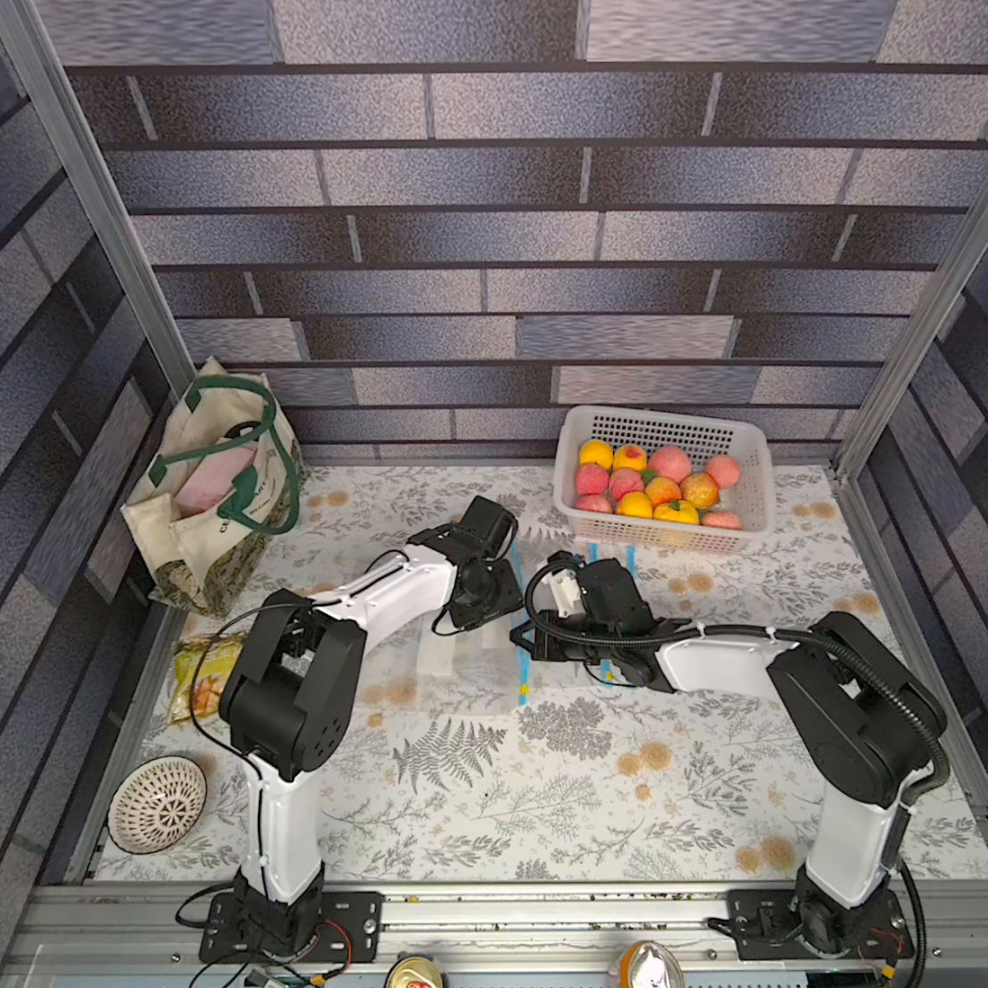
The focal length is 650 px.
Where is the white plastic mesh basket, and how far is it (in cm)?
(627, 477), 112.7 cm
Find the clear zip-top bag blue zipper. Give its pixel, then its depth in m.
(487, 651), 0.977 m
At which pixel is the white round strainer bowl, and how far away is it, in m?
(157, 802), 0.831 m
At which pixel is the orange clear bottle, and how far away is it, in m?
(647, 983), 0.624 m
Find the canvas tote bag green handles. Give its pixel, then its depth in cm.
(226, 485), 91.7 cm
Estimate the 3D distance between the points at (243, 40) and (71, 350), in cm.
43.1
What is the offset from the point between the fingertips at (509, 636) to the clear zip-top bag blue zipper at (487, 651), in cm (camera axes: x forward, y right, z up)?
4.4, -3.2, -2.9
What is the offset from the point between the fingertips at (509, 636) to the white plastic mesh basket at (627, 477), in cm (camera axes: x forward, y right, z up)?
19.5, 20.7, 24.1
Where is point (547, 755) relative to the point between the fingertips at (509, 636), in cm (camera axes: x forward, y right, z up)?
-4.6, 5.1, -15.3
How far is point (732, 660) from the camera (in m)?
0.604
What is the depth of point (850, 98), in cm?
81.4
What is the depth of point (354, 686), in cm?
54.2
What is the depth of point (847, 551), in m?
1.113
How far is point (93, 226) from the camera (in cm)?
88.5
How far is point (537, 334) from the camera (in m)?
1.070
